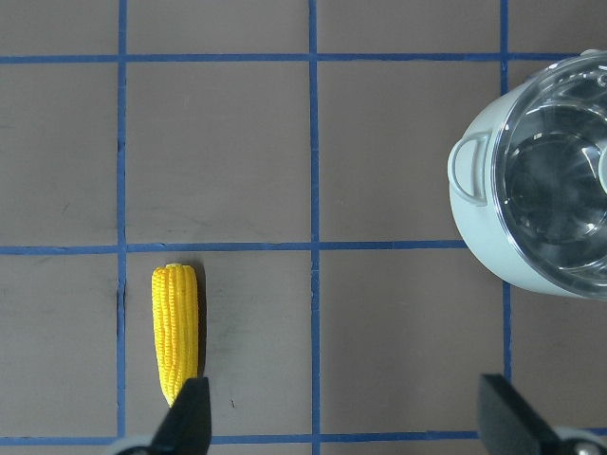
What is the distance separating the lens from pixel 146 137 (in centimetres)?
54.9

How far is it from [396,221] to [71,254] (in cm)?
40.7

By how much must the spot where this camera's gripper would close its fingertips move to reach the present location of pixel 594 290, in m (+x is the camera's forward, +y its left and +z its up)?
(0.263, -0.266, -0.003)

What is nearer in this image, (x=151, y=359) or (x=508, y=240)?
(x=508, y=240)

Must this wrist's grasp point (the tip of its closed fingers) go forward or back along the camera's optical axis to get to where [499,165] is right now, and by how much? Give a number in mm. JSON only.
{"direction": "forward", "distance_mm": 261}

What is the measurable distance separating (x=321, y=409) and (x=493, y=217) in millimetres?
308

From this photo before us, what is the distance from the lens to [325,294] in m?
0.546

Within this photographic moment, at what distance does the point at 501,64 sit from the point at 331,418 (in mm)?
493

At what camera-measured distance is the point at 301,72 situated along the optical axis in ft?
1.814

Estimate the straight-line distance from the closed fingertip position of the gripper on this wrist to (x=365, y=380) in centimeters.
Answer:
41.0

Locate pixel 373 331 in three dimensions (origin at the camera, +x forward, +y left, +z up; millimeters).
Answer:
(545, -81, -130)

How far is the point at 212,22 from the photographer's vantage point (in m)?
0.553

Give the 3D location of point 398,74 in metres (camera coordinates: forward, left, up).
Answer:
(0.554, -0.115, 0.193)

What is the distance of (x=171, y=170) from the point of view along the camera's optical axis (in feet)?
1.800

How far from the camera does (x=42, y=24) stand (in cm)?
55.0

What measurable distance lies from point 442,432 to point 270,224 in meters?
0.335

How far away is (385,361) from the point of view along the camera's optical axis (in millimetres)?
545

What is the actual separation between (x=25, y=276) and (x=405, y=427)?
0.508 m

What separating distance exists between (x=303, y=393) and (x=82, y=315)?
29.0cm

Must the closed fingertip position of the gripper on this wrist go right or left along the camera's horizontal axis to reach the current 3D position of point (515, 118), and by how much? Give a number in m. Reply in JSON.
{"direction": "right", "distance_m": 0.187}

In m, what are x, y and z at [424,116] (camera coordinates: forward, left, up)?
(0.553, -0.147, 0.140)

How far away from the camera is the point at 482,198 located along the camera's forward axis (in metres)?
0.445

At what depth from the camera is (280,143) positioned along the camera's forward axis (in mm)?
551

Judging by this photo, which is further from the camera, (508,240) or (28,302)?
(28,302)

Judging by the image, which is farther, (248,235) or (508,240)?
(248,235)
